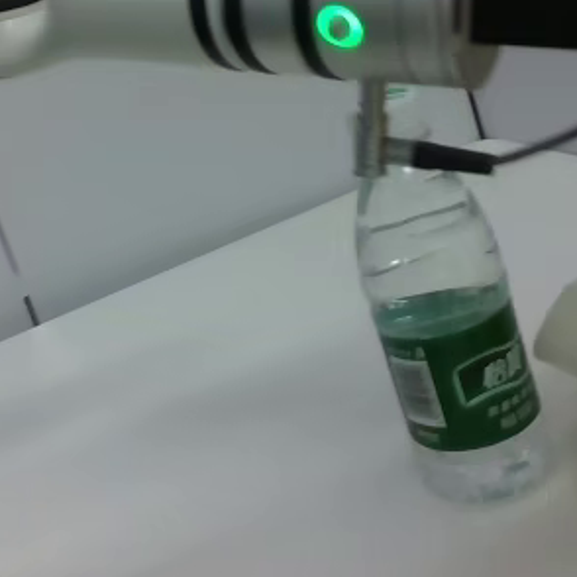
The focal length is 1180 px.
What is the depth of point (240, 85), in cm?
95.1
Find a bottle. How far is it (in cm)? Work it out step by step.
Location: (430, 260)
Edges: (401, 168), (500, 497)
Size in the image = √((500 − 401)² + (497 − 168)²) = 344 px
True size ≈ 14.6 cm
Distance = focal length × true size / size in the image = 1180 × 14.6 / 344 = 50.1 cm
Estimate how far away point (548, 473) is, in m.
0.518
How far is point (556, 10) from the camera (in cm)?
35.9
